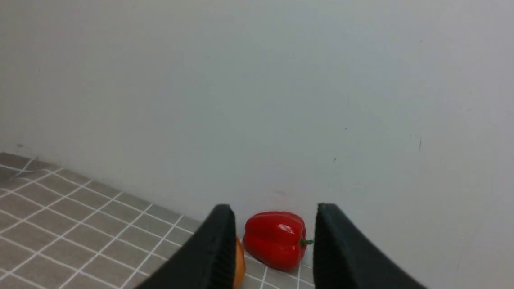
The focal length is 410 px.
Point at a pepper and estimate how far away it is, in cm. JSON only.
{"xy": [273, 239], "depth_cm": 52.3}
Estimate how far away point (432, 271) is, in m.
0.57
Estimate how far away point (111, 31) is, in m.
0.52
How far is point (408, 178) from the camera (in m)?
0.54
